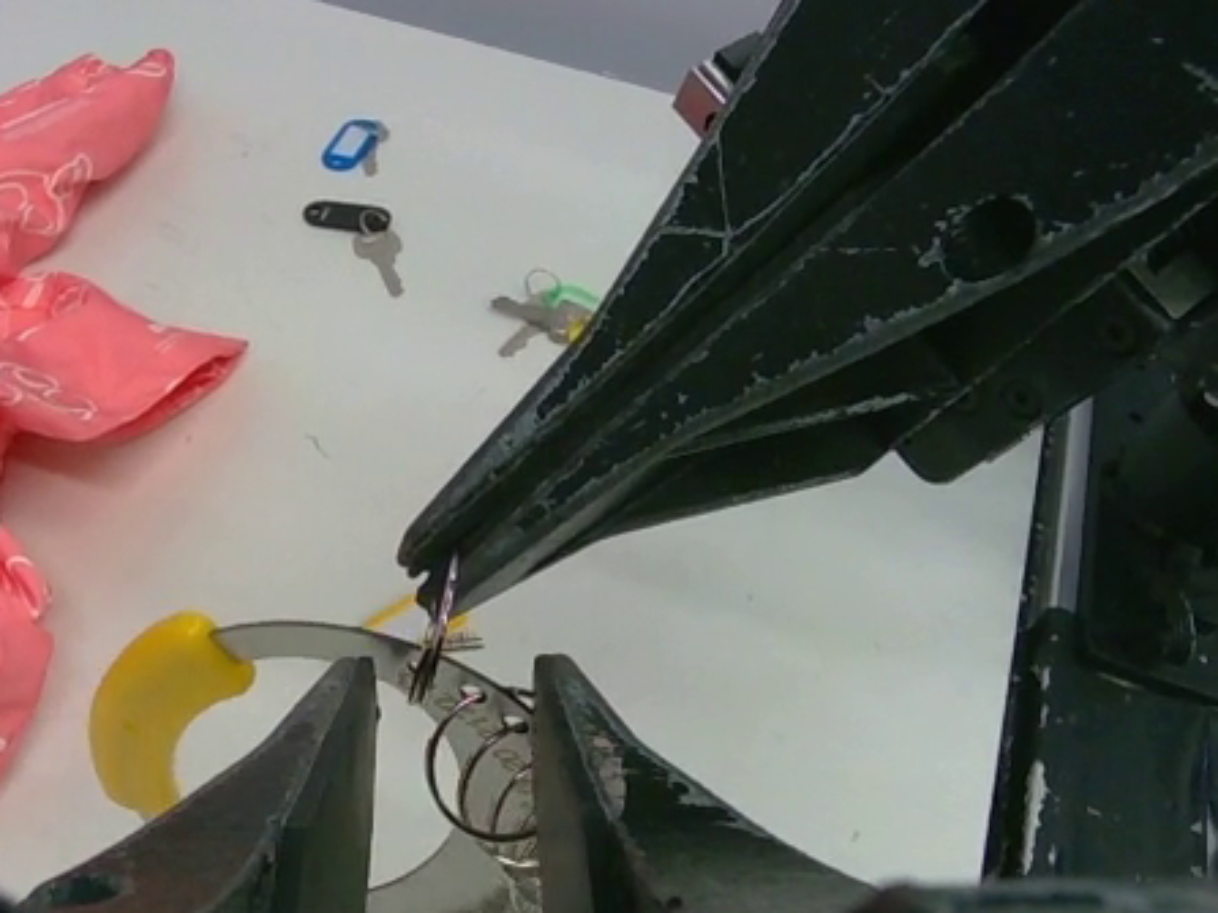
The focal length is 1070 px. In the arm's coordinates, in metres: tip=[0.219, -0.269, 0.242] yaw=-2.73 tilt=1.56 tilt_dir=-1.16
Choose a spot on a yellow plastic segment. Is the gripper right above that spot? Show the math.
Yellow plastic segment: at (162, 704)
Where the gripper would land: (449, 693)
Error right in the image ≈ -0.047 m
Error up in the image ≈ 0.010 m
Image right, in the arm's axes = (cos(yaw), sin(yaw)) = (cos(-2.73), sin(-2.73)) = (-0.916, -0.400)
Image up, in the arm's axes = (-sin(yaw), cos(yaw)) = (0.400, -0.916)
Move = error right × image right + error up × image up = -0.047 × (-0.916, -0.400) + 0.010 × (0.400, -0.916) = (0.047, 0.010) m
Goal = tip + move = (0.219, -0.269) + (0.047, 0.010) = (0.266, -0.259) m
Length of the move = √(0.047² + 0.010²) = 0.048 m
Lined up (within 0.02 m)? 0.048 ≥ 0.02, so no
